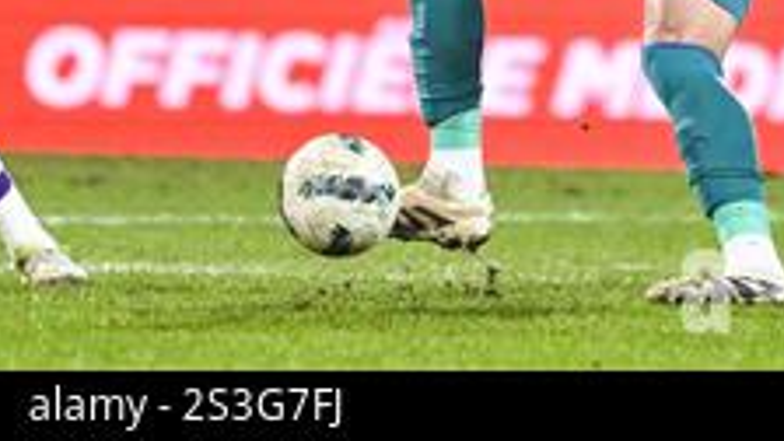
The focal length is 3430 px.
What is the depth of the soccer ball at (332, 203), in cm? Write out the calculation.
Opposite edges: (339, 132), (339, 257)
Actual size ≈ 29.1 cm
Size in the image = 257 - 132 = 125 px
Distance = focal length · actual size / size in the image = 3430 · 29.1 / 125 = 798.5 cm
